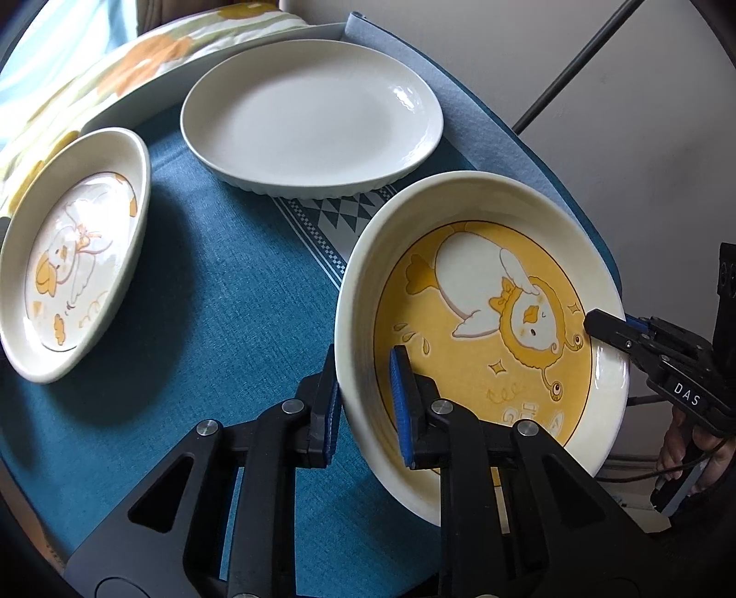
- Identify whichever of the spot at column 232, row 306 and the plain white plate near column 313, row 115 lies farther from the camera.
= plain white plate near column 313, row 115
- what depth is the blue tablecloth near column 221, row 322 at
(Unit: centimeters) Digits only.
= 12.4
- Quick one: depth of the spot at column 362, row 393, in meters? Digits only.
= 0.097
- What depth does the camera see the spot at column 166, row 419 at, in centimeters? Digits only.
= 10.1
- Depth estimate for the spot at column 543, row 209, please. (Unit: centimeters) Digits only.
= 15.5
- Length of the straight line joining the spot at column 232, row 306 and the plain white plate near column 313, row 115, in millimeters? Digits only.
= 138
